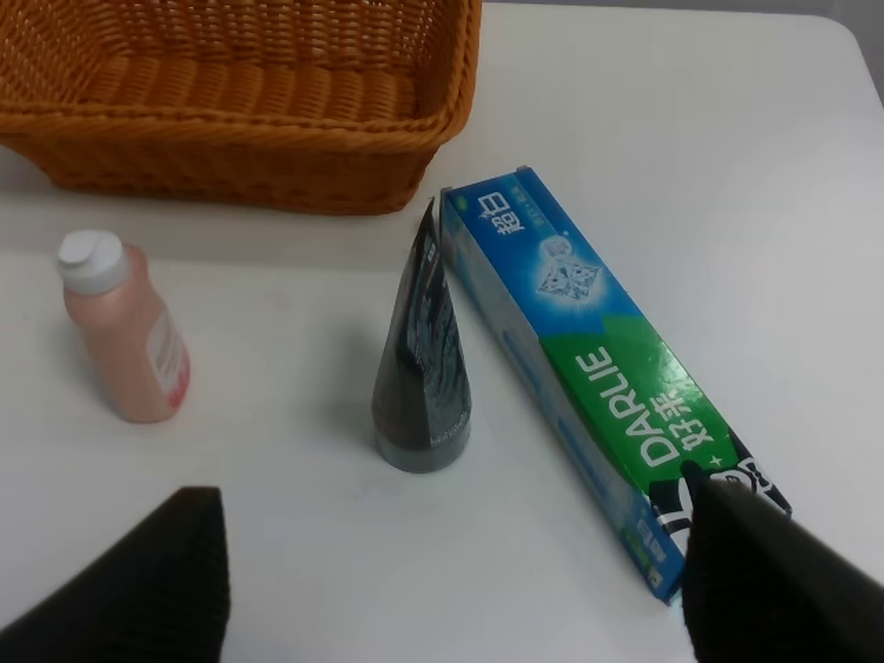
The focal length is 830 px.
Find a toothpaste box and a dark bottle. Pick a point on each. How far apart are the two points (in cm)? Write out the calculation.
Toothpaste box: at (630, 417), depth ~ 38.1 cm
Dark bottle: at (421, 404), depth ~ 35.0 cm
Gap across the image ~ 9.5 cm
Depth gap = 38.1 - 35.0 = 3.1 cm
Straight-line distance = sqrt(gap across the image**2 + depth gap**2) = sqrt(9.5**2 + 3.1**2) = 10.0 cm
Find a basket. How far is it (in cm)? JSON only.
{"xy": [293, 104], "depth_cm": 55.3}
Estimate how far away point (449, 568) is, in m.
0.378
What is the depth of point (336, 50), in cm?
56.5
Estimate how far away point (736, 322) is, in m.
0.464
